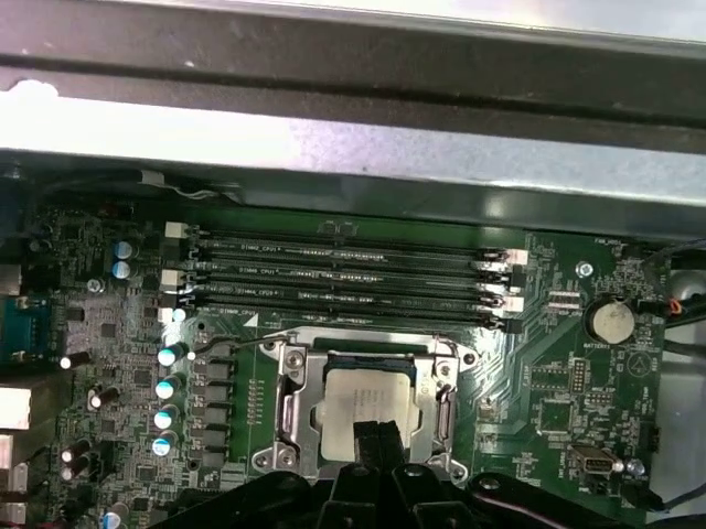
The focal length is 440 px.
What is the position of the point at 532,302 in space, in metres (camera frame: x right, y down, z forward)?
(0.087, 0.016, 0.208)

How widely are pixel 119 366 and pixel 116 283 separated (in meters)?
0.039

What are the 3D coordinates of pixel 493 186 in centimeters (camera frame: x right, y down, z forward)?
(1.8, -1.1, 5.6)

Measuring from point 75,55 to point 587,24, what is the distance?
0.831 feet

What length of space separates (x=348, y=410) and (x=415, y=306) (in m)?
0.056

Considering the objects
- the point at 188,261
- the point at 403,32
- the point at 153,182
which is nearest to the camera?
the point at 403,32

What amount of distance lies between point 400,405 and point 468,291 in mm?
61

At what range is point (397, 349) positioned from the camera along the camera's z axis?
0.204 m

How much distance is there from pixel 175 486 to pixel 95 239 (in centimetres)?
12.1

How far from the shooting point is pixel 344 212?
19.8 centimetres

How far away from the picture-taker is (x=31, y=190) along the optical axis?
0.154 meters

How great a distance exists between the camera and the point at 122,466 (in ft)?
0.667

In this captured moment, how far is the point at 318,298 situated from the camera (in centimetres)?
20.3

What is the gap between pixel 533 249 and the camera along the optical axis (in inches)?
8.15

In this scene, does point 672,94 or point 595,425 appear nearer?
point 672,94

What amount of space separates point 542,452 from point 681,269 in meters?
0.121

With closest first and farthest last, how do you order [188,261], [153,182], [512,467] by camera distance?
[153,182]
[188,261]
[512,467]

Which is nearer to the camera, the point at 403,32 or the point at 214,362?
the point at 403,32

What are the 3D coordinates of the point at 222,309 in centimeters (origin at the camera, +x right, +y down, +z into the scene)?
(-5.9, 1.9, 20.2)

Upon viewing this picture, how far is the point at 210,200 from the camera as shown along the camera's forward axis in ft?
0.639

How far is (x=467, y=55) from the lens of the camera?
53 millimetres

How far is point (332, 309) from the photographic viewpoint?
7.99 inches

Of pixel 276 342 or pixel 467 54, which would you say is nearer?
pixel 467 54
